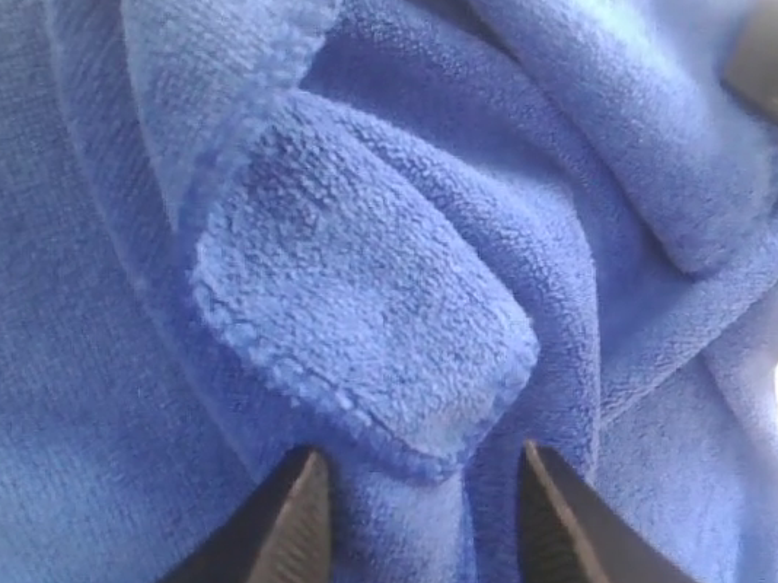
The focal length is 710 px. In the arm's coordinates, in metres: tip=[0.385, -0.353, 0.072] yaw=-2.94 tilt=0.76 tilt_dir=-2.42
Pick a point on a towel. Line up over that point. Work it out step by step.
Towel: at (407, 231)
Where the gripper would land: (422, 498)
Error right in the image ≈ -0.002 m
Error up in the image ≈ 0.045 m
Image right, in the arm's axes = (cos(yaw), sin(yaw)) = (cos(-2.94), sin(-2.94)) = (-0.980, -0.200)
Image up, in the arm's axes = (-sin(yaw), cos(yaw)) = (0.200, -0.980)
Move = error right * image right + error up * image up = -0.002 * (-0.980, -0.200) + 0.045 * (0.200, -0.980) = (0.011, -0.044) m
New position = tip + move = (0.385, -0.353) + (0.011, -0.044) = (0.396, -0.397) m
Length of the move = sqrt(0.011^2 + (-0.044)^2) = 0.045 m
Lined up already (within 0.02 m)? 0.045 >= 0.02, so no
